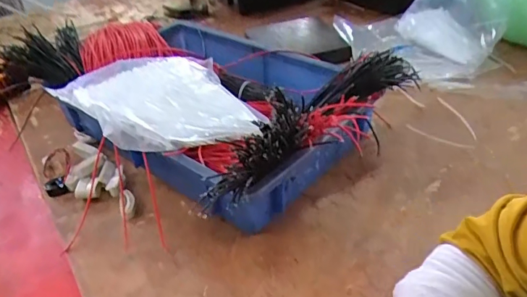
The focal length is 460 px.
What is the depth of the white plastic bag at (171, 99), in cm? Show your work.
Endpoints: (45, 87), (269, 121)
Actual span ≈ 29.2 cm
Span in the image = √((269 − 45)² + (121 − 87)²) = 227 px
Depth = focal length × actual span ÷ span in the image = 460 × 29.2 ÷ 227 = 59.2 cm
